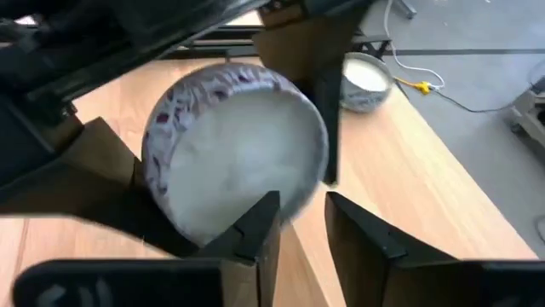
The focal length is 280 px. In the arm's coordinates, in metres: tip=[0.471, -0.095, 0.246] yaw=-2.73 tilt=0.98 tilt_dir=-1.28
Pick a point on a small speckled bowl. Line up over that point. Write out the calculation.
Small speckled bowl: pixel (205, 89)
Where the gripper would land: (298, 204)
Gap right in the picture: about -0.038 m
Gap up in the picture: about 0.012 m
Picture right, in the arm's axes = (cos(yaw), sin(yaw)) = (cos(-2.73), sin(-2.73)) = (-0.916, -0.400)
Picture up, in the arm's axes = (-sin(yaw), cos(yaw)) = (0.400, -0.916)
Move = gap right * picture right + gap up * picture up = -0.038 * (-0.916, -0.400) + 0.012 * (0.400, -0.916) = (0.040, 0.004) m
Target = tip + move = (0.471, -0.095) + (0.040, 0.004) = (0.511, -0.091) m
Length of the move = sqrt(0.040^2 + 0.004^2) = 0.040 m
Lined up before the move (within 0.02 m)? 0.040 >= 0.02, so no
